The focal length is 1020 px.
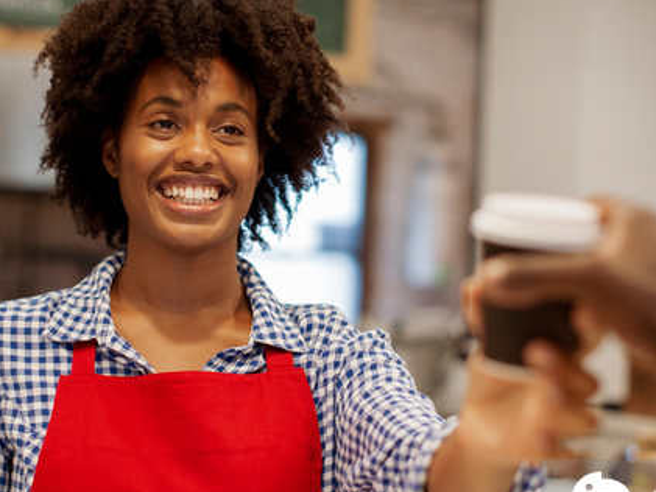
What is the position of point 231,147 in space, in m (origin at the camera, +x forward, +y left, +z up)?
(1.30, 0.12, 0.13)

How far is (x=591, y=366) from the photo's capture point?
10.8ft

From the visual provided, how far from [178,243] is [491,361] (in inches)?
23.7

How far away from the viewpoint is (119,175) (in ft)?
4.54

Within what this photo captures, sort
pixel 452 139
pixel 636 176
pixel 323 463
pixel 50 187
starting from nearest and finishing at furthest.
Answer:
pixel 323 463, pixel 636 176, pixel 50 187, pixel 452 139

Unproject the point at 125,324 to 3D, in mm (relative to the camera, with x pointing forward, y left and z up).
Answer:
(1337, 268, -104)

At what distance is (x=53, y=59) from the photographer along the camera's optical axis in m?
1.41

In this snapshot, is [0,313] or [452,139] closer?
[0,313]

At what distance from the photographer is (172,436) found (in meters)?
1.21

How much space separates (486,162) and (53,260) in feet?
8.43

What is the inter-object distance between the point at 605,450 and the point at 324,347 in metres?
1.20

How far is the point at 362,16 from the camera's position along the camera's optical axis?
322 cm

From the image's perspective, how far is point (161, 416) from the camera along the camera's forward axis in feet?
4.01

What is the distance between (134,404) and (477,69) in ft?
16.9

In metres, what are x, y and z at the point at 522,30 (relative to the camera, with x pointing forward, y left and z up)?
(3.50, -0.66, 0.73)

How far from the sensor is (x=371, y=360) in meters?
1.27

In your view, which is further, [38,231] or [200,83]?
[38,231]

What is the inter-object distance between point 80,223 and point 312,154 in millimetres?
383

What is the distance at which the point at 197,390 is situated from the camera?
1241 mm

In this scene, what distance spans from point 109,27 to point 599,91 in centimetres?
228

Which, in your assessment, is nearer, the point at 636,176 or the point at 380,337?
the point at 380,337

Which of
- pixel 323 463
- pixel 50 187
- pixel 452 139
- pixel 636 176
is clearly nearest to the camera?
pixel 323 463

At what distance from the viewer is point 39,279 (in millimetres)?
5170
